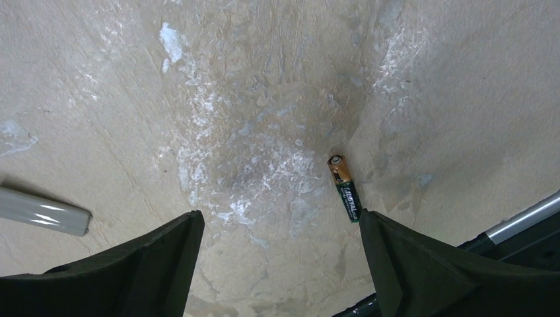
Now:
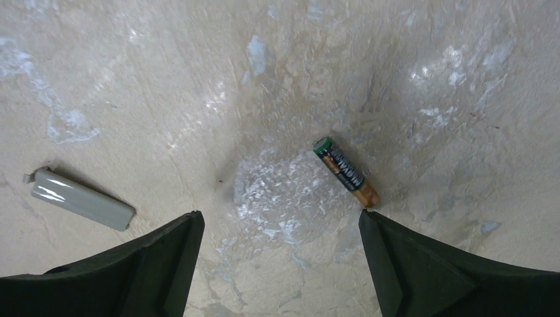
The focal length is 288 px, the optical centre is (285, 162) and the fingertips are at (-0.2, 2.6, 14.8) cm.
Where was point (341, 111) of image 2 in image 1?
[261, 85]
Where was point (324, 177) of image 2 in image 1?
[261, 152]
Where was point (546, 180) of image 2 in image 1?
[465, 126]
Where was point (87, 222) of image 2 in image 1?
[46, 233]
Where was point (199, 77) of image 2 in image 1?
[122, 71]
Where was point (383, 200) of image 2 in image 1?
[322, 168]
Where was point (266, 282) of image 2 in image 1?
[232, 267]
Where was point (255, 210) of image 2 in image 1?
[204, 195]
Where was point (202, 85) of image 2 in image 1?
[126, 78]
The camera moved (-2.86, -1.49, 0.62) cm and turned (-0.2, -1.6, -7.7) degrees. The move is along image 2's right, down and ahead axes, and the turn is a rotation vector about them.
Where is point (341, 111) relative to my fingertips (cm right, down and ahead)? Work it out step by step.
Same point in image 1: (261, 85)
Lens distortion: small
Corrected for the turn = (261, 85) rotated by (0.2, 1.6, 7.7) degrees = (280, 82)
Disparity in x = 280 - 341 = -61 px
Pixels from centre = 280 - 285 = -5 px
Depth = (focal length * move right - pixels from centre * move ahead) / disparity = (288 * (-2.86) - (-5) * 0.62) / (-61) = (-823.68 - (-3.1)) / (-61) = -820.58 / (-61) = 13.5 cm
Right of the camera = (x - centre x) * depth / focal length = (341 - 285) * 13.5 / 288 = 2.6 cm
Down from the camera = (y - centre y) * depth / focal length = (111 - 162) * 13.5 / 288 = -2.4 cm
From the fingertips = (right, down, depth) - fingertips = (2.6, -2.4, 13.5) - (-0.2, 2.6, 14.8) = (2.8, -5.0, -1.3) cm
Is that point where the fingertips would close? no
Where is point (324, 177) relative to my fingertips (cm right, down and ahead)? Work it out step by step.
Same point in image 1: (261, 152)
Lens distortion: small
Corrected for the turn = (261, 152) rotated by (0.2, 1.6, 7.7) degrees = (271, 148)
Disparity in x = 271 - 324 = -53 px
Pixels from centre = 271 - 285 = -14 px
Depth = (focal length * move right - pixels from centre * move ahead) / disparity = (288 * (-2.86) - (-14) * 0.62) / (-53) = (-823.68 - (-8.68)) / (-53) = -815 / (-53) = 15.4 cm
Right of the camera = (x - centre x) * depth / focal length = (324 - 285) * 15.4 / 288 = 2.1 cm
Down from the camera = (y - centre y) * depth / focal length = (177 - 162) * 15.4 / 288 = 0.8 cm
From the fingertips = (right, down, depth) - fingertips = (2.1, 0.8, 15.4) - (-0.2, 2.6, 14.8) = (2.3, -1.8, 0.6) cm
Is that point where the fingertips would close? no
